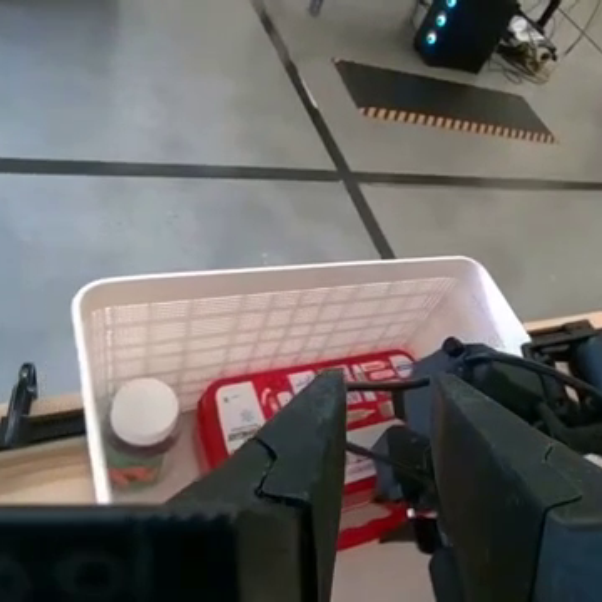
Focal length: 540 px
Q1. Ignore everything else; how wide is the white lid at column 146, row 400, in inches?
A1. 2.0 inches

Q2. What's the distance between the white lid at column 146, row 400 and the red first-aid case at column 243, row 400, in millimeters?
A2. 94 millimeters

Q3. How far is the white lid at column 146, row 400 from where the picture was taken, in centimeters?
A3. 43.0 centimeters

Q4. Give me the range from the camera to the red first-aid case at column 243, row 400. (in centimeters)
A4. 49.8 centimeters

